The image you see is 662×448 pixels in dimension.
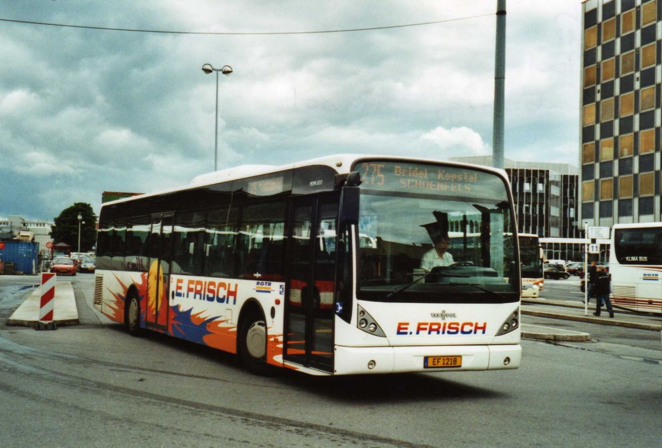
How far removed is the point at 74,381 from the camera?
861 centimetres

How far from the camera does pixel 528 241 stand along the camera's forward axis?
3697 centimetres

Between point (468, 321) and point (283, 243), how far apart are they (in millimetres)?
2536

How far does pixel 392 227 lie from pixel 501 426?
2423 millimetres

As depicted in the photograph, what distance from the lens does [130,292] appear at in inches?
574

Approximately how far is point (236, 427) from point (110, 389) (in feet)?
8.17

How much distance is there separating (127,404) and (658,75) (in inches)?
2401

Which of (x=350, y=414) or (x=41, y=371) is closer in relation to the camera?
(x=350, y=414)

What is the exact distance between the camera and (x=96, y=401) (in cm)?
746

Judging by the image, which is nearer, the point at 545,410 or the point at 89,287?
the point at 545,410

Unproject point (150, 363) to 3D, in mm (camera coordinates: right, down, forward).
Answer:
(-2686, 2085, 10469)

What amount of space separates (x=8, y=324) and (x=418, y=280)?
11.4 meters

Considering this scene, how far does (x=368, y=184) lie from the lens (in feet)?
26.1

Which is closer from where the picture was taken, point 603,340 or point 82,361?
point 82,361

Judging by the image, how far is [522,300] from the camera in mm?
33719

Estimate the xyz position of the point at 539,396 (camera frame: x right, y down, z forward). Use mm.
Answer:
(2523, 2089, 8508)

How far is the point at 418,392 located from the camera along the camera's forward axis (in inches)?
342

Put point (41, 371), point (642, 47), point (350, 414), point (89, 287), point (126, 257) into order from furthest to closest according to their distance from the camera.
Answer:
point (642, 47) > point (89, 287) > point (126, 257) > point (41, 371) > point (350, 414)

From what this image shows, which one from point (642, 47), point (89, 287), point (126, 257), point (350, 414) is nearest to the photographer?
point (350, 414)

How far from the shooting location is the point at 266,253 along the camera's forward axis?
941 centimetres

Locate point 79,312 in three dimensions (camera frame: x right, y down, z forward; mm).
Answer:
(-7263, 2554, 20250)

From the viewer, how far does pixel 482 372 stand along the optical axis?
10.6 metres

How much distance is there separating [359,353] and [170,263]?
591 centimetres
